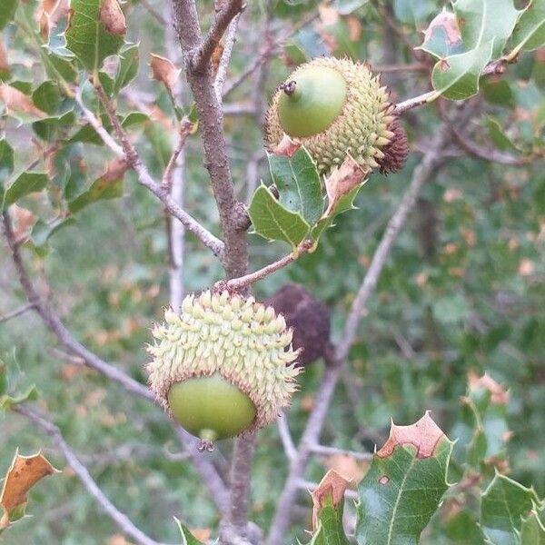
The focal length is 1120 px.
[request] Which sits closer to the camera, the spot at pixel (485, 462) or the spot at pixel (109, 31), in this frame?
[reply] spot at pixel (109, 31)
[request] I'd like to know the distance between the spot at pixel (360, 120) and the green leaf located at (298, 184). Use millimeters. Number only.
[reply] 20
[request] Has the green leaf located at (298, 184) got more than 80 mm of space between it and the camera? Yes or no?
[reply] Yes.
